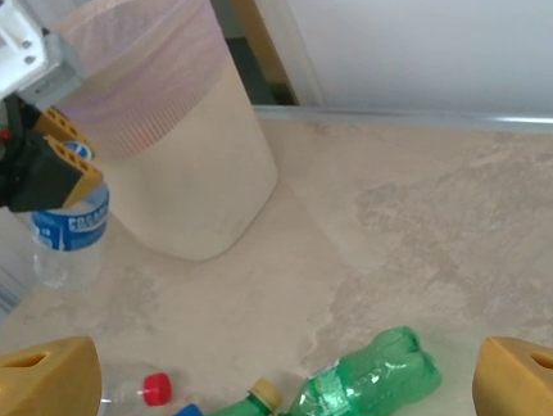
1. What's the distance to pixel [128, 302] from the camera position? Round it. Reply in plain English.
About 69cm.
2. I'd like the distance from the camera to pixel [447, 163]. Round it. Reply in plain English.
Pixel [447, 163] sits about 64cm away.
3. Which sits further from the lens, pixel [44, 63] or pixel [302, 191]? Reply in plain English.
Looks like pixel [302, 191].
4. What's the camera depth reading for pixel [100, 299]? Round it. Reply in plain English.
Roughly 72cm.
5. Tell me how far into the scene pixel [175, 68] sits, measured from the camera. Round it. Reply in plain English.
Around 54cm.
